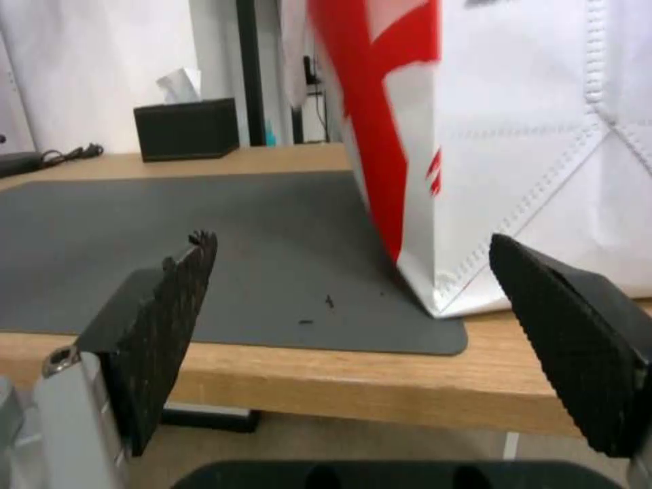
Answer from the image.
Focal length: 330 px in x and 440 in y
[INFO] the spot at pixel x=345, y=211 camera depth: 459 mm
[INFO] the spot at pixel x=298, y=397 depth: 224 mm
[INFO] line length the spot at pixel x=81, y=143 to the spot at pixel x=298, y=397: 1054 mm
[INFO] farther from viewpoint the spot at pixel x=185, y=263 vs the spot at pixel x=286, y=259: the spot at pixel x=286, y=259
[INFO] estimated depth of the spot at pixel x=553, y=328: 92 mm
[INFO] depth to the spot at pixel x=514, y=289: 111 mm
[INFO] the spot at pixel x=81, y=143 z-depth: 961 mm
